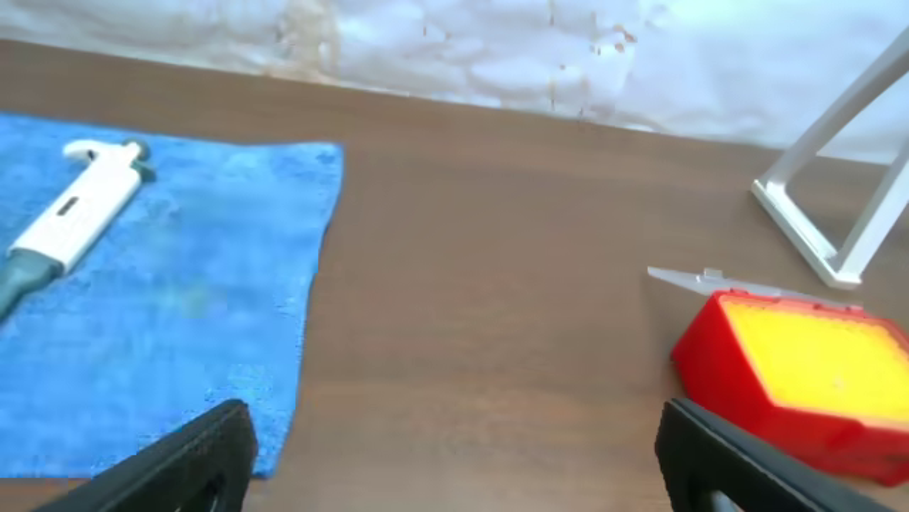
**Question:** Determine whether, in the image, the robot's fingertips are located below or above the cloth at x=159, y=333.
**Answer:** Below

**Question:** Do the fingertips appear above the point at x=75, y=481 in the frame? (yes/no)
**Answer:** Yes

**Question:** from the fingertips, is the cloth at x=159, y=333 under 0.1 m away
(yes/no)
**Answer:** No

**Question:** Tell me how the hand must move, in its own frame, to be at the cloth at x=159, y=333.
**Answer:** 0.175 m left, 0.084 m down, 0.136 m forward

